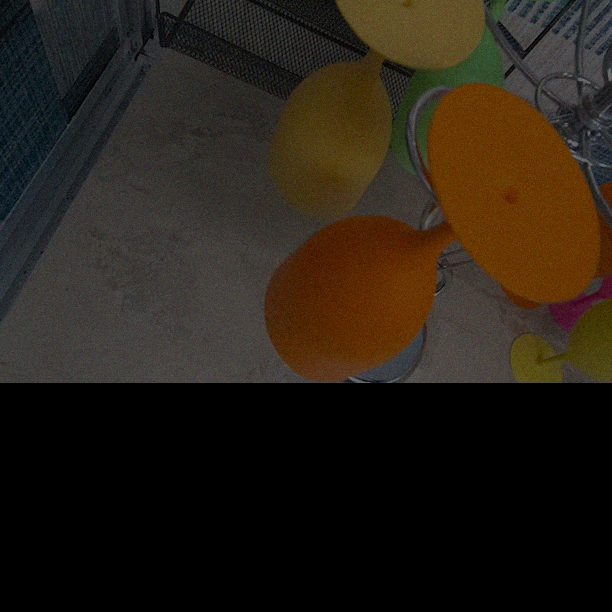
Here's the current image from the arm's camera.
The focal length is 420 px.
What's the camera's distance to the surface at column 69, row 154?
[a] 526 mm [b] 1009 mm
a
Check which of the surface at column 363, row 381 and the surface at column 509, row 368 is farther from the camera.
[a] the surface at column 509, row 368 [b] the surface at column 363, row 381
a
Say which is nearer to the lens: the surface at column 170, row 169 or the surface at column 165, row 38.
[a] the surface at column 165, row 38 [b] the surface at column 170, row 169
b
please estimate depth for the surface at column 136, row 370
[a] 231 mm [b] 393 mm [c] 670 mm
b
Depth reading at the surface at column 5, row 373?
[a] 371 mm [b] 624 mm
a
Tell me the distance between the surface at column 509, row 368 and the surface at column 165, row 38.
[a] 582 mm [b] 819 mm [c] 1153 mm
a
